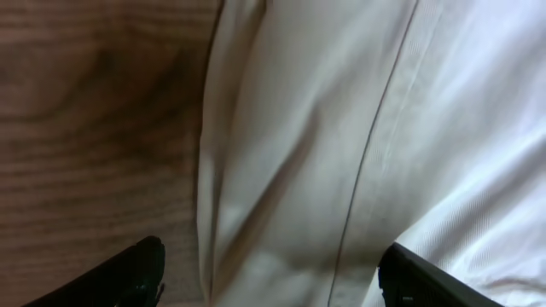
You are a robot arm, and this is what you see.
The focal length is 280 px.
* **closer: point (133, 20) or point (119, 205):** point (133, 20)
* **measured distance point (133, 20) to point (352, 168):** 10.7 centimetres
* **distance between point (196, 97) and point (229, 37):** 2.8 centimetres
